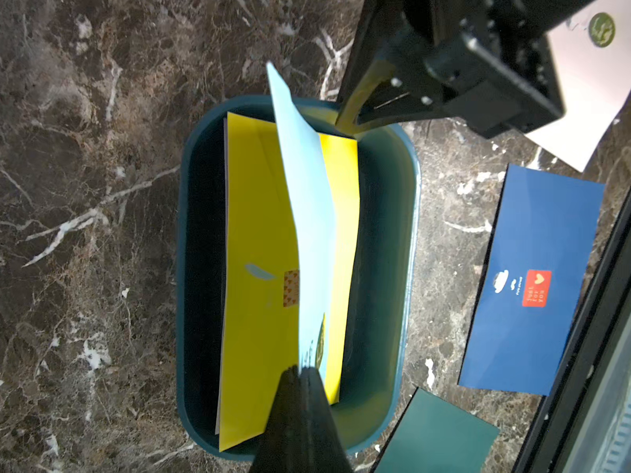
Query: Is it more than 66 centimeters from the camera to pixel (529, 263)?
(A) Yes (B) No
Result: B
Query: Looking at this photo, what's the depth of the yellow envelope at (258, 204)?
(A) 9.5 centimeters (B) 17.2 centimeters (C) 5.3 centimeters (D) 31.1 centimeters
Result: B
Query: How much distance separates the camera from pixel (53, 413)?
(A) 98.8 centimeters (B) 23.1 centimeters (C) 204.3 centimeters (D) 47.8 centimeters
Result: B
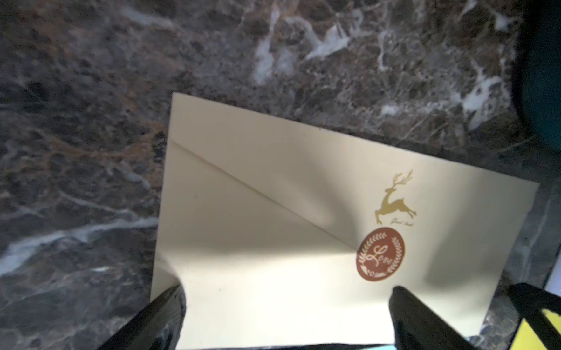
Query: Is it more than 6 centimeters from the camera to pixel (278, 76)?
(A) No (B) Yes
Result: B
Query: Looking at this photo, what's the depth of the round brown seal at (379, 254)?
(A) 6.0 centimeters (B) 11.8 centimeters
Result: B
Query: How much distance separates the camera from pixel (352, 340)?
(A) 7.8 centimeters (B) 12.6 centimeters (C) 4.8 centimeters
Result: B
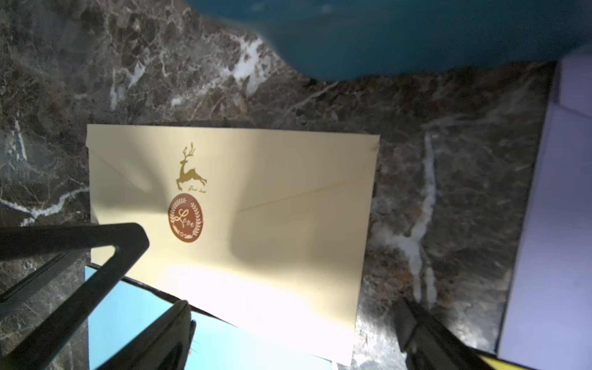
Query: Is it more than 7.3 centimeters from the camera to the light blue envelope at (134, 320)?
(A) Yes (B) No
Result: A
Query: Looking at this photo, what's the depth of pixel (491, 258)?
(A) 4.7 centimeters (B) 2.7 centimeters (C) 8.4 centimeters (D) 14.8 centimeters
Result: C
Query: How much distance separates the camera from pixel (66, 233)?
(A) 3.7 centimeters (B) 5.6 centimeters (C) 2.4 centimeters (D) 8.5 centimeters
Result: D
